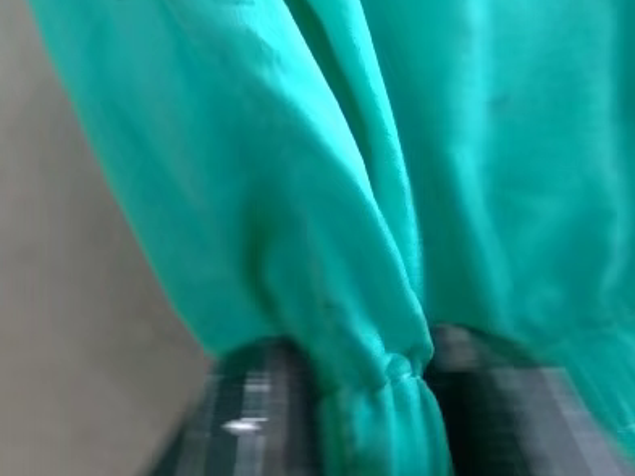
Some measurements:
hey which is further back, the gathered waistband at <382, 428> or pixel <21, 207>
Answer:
Pixel <21, 207>.
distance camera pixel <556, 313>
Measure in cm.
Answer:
About 10.0 cm.
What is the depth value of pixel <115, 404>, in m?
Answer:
About 0.107 m.
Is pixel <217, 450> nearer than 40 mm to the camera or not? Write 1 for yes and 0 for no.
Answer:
0
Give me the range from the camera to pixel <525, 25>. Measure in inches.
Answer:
About 4.2 in.
